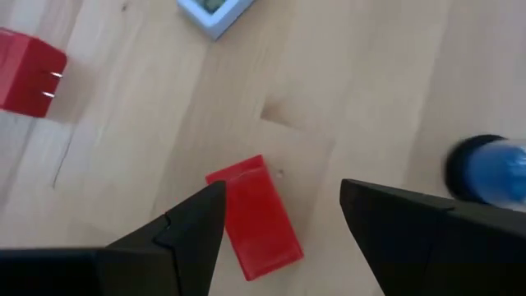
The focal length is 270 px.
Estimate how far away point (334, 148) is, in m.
0.16
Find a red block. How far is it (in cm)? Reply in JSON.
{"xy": [256, 215], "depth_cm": 14.4}
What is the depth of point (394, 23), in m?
0.17
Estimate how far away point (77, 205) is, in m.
0.17
